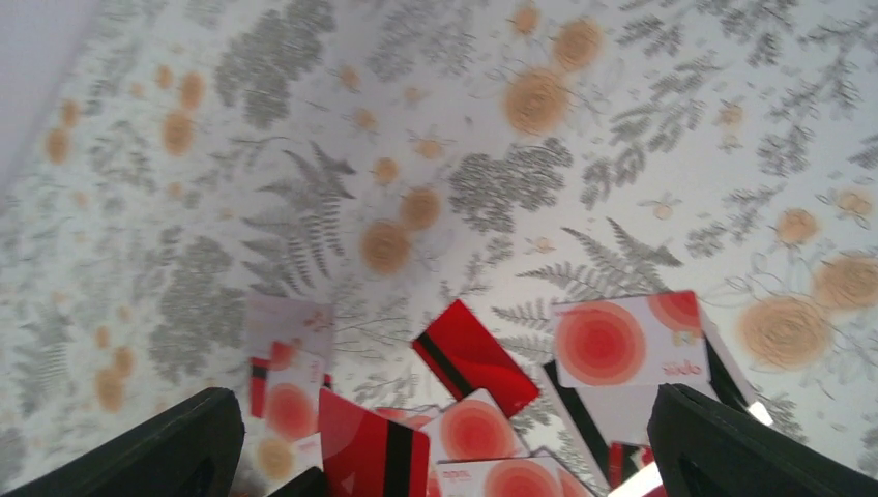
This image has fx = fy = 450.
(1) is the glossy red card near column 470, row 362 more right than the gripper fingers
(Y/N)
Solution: Y
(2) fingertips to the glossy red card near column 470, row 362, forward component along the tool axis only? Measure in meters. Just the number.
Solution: 0.18
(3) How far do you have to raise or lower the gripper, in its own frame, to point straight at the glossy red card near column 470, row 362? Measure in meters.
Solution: 0.13 down
